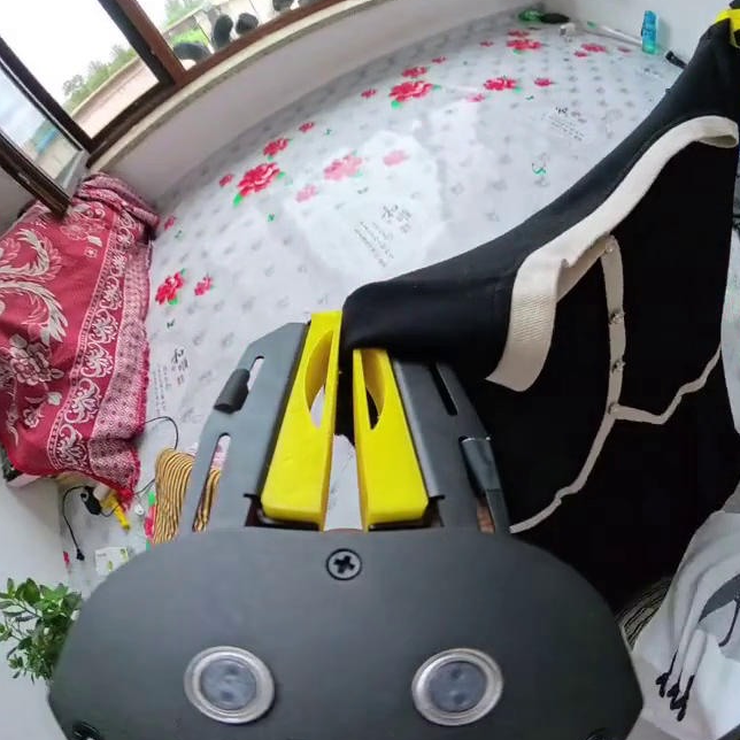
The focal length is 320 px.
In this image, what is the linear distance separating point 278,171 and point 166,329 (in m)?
0.702

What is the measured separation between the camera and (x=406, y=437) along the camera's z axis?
0.265 feet

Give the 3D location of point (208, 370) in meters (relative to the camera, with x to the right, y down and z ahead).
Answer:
(-0.432, 0.012, 0.805)

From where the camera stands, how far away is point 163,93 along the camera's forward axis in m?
0.937

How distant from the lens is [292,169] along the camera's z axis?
0.997m

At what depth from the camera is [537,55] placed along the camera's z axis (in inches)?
33.31

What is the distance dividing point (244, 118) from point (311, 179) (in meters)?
0.669

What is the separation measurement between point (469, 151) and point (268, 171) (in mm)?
751

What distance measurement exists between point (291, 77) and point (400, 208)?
1.005 metres

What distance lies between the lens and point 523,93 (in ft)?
2.605

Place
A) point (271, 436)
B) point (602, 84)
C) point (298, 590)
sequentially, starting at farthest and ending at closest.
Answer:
point (602, 84) > point (271, 436) > point (298, 590)

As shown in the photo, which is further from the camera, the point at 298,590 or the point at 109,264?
the point at 109,264

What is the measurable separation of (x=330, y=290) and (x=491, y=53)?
137.9cm

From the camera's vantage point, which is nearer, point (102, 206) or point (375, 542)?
point (375, 542)

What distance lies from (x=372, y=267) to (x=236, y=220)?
0.608 metres

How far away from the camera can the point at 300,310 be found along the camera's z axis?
777mm

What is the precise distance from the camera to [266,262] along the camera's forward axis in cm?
87.5

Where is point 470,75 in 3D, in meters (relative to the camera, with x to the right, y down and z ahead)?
(0.432, -1.155, 0.906)

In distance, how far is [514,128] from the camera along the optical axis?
2.479ft

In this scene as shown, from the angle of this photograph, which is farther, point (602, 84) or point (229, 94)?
point (229, 94)

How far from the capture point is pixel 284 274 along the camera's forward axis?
83.4 cm

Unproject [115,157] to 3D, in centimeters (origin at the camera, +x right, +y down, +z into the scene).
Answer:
(-113.7, -88.9, 93.8)

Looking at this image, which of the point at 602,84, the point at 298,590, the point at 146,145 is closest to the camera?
the point at 298,590
